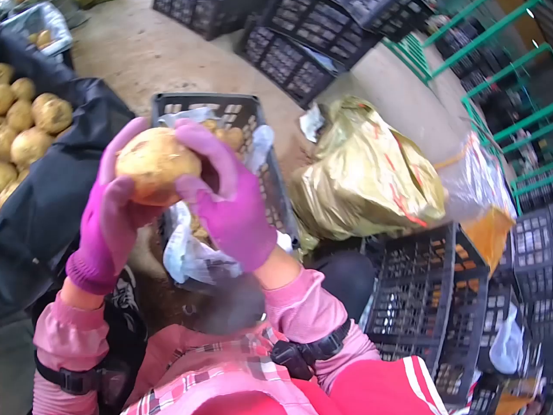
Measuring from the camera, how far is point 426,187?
0.659 metres

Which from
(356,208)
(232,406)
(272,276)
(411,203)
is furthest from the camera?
(356,208)

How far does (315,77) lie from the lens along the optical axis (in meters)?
1.115

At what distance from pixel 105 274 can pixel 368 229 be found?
683mm

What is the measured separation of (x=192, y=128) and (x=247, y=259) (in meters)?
0.138

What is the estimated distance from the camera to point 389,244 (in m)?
0.823

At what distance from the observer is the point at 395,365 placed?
0.846 ft

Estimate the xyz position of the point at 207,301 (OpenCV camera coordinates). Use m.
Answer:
(-0.205, 0.285, 0.751)

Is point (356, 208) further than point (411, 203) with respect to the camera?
Yes

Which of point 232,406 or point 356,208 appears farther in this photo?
point 356,208

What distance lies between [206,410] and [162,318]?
664 millimetres

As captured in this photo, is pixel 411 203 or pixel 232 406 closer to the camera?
pixel 232 406

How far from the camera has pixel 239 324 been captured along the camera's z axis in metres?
0.769

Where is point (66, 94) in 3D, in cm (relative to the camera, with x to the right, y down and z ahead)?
(-33.2, -20.0, 30.8)

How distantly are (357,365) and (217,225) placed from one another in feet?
0.765

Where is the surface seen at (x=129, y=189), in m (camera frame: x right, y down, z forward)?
(-0.125, -0.018, 0.204)

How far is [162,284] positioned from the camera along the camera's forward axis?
74.3 cm

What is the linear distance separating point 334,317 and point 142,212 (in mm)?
258

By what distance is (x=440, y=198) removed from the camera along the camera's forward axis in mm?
593

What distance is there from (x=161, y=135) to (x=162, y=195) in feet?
0.191

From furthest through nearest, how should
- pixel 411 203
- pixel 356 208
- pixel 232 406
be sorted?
1. pixel 356 208
2. pixel 411 203
3. pixel 232 406

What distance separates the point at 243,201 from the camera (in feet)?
0.834

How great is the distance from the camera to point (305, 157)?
1.178 m
